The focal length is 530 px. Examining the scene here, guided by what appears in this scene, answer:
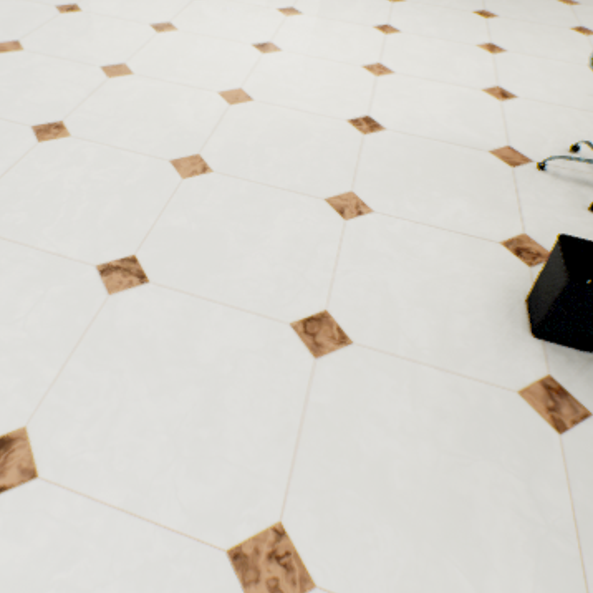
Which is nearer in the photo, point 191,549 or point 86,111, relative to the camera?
point 191,549

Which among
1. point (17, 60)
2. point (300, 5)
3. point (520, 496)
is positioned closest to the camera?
point (520, 496)

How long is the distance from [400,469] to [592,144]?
2.16m

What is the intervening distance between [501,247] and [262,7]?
2.78m

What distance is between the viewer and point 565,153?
9.91 ft

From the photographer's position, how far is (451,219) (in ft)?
8.08

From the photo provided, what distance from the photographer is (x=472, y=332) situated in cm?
204

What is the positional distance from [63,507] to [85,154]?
1.60m

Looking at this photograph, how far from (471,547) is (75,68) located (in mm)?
2944

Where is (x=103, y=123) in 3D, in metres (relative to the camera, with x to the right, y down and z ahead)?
(-0.99, -0.90, 2.52)

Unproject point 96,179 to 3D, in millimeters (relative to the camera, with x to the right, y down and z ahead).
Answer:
(-898, -527, 2224)

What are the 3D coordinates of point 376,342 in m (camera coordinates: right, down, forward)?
(0.26, 0.14, 1.93)

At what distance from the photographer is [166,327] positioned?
179cm

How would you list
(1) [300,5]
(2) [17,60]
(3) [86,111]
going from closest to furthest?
(3) [86,111], (2) [17,60], (1) [300,5]

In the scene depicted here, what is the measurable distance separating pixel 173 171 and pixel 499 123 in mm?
1930

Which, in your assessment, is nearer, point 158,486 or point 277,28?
point 158,486

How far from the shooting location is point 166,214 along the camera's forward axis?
215 centimetres

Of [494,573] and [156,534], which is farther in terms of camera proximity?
[494,573]

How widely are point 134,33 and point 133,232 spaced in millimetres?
2008

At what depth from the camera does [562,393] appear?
1936 mm

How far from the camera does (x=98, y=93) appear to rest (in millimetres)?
2706

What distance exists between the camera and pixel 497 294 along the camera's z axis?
7.20ft

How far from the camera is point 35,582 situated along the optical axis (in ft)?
4.12
